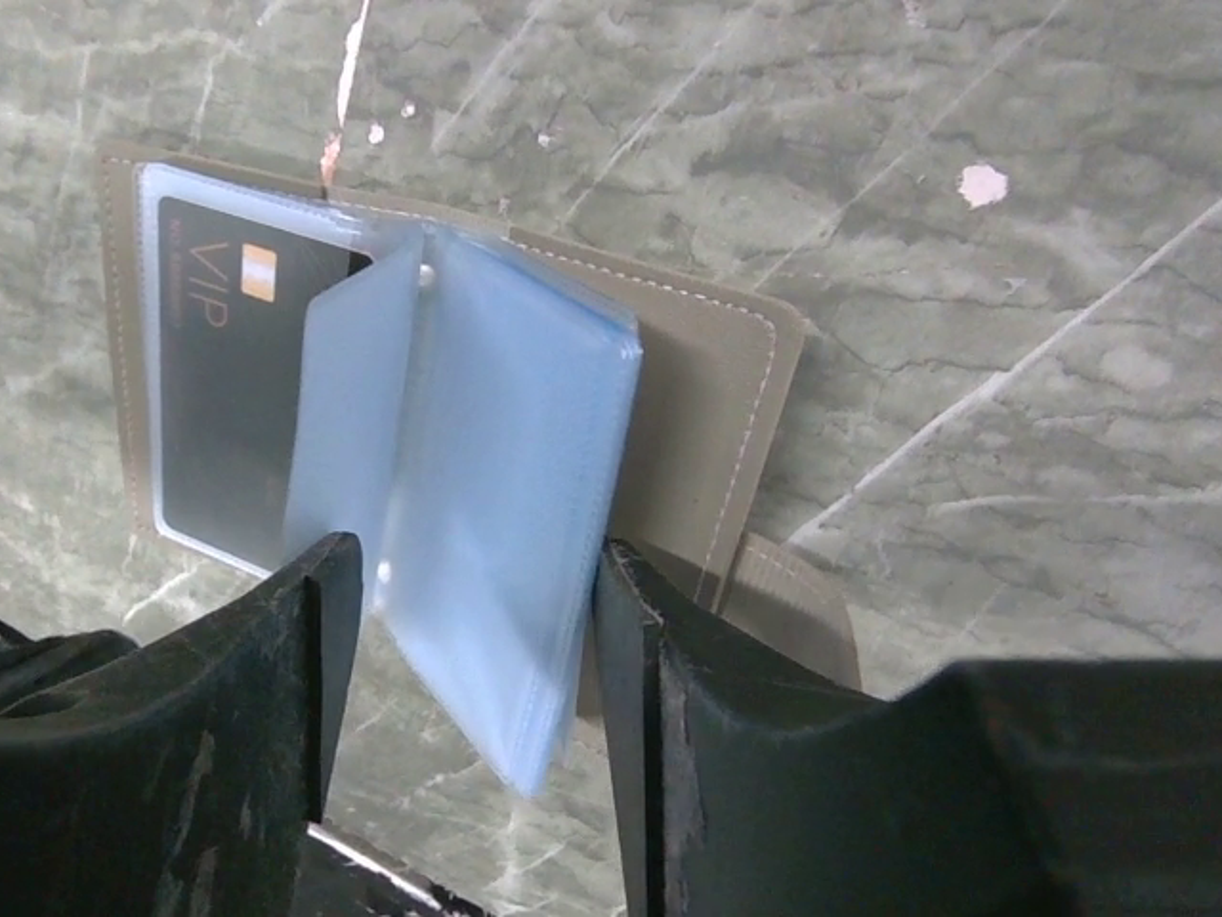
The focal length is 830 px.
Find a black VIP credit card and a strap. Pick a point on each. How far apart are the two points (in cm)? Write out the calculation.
Black VIP credit card: at (247, 272), depth ≈ 17.6 cm
Strap: at (781, 602), depth ≈ 17.3 cm
Difference in the image plane ≈ 13.3 cm
Depth difference = 17.6 - 17.3 = 0.3 cm
Distance = sqrt(difference in the image plane^2 + depth difference^2) = sqrt(13.3^2 + 0.3^2) = 13.3 cm
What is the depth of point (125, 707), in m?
0.077
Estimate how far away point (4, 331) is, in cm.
22.8
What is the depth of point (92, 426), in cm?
22.8
